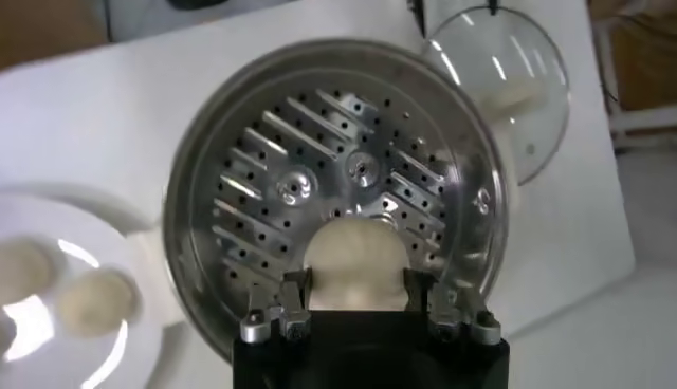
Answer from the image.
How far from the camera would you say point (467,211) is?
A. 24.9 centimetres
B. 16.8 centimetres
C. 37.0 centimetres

C

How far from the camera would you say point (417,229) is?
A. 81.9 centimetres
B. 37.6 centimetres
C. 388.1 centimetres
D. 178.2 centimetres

B

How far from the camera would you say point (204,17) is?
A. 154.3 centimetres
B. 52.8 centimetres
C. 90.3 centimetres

C

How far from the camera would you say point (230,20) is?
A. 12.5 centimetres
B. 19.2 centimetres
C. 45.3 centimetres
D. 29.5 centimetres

C

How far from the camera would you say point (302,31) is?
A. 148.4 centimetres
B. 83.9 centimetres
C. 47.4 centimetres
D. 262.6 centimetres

C

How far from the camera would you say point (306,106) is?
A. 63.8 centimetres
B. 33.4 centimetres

B

